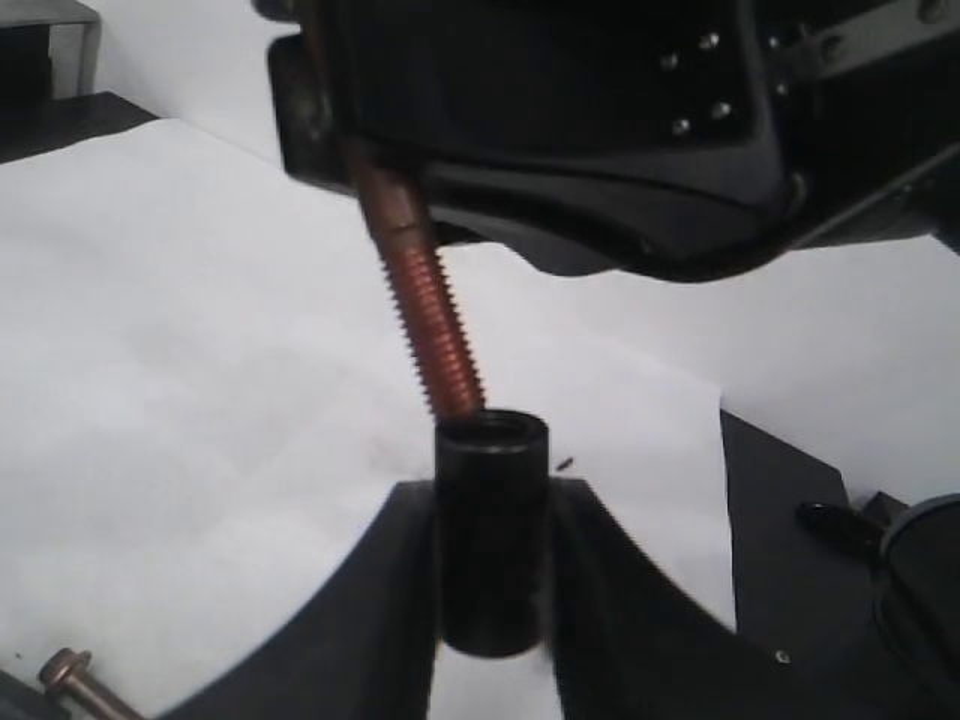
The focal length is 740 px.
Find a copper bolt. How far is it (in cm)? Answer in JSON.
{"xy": [428, 308], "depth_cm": 11.4}
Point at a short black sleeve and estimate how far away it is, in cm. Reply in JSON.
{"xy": [494, 542], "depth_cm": 10.4}
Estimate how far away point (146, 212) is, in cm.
55.4
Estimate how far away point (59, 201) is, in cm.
52.8
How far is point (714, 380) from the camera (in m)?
0.656
